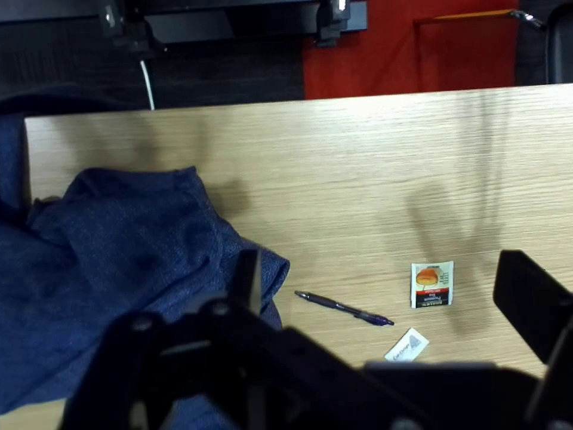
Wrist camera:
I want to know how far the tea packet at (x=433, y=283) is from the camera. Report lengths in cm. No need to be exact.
Around 59 centimetres.
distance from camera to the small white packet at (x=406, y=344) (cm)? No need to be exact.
Around 61 centimetres.
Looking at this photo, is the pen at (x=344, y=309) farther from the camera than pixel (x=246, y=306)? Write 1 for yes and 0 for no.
1
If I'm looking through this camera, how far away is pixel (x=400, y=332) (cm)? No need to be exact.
Around 60 centimetres.
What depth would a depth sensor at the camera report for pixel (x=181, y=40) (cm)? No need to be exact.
Around 111 centimetres.
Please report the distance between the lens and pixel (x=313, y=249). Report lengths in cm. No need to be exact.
Around 56 centimetres.
